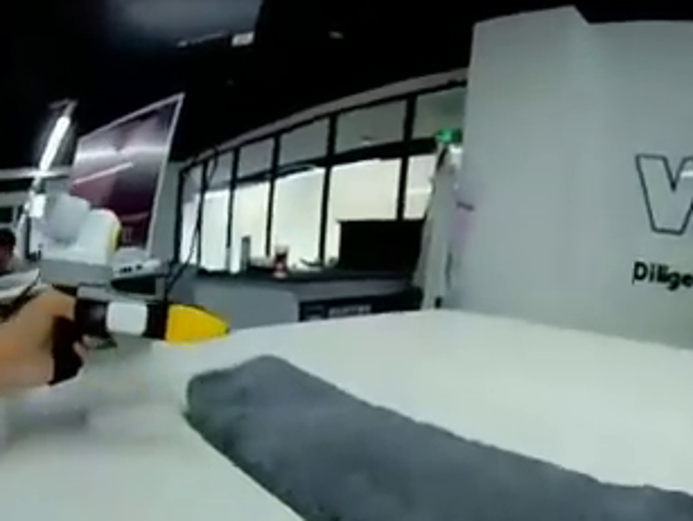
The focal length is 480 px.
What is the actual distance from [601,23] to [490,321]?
2.58 m

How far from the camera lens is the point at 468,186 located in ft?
10.11

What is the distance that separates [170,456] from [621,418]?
0.41 metres

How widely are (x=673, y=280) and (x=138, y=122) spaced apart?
2588mm

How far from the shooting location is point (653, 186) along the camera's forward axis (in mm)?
2296

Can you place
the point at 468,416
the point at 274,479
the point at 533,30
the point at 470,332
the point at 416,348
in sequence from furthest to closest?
1. the point at 533,30
2. the point at 470,332
3. the point at 416,348
4. the point at 468,416
5. the point at 274,479

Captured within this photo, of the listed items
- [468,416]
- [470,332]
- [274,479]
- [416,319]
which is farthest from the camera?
[416,319]

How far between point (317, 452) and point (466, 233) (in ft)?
9.29

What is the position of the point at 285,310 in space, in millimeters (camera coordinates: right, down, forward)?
(-325, 250, 2534)

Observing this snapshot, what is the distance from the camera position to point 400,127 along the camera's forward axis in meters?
4.47

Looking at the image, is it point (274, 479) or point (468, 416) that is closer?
point (274, 479)

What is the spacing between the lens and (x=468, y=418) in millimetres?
398

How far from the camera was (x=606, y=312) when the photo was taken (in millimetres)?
2460

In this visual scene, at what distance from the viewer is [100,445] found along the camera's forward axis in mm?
338

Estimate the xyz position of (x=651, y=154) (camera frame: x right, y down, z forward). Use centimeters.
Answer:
(165.6, -70.9, 231.0)

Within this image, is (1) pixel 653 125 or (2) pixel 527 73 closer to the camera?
(1) pixel 653 125

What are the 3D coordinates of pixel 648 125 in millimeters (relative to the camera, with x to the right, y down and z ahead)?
(1650, -897, 2323)

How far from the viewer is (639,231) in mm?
2342

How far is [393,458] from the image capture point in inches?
11.55

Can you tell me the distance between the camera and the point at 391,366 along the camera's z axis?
0.60 m

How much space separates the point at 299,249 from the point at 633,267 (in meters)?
3.77

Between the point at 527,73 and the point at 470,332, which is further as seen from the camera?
the point at 527,73

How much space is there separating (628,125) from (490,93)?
93.2cm
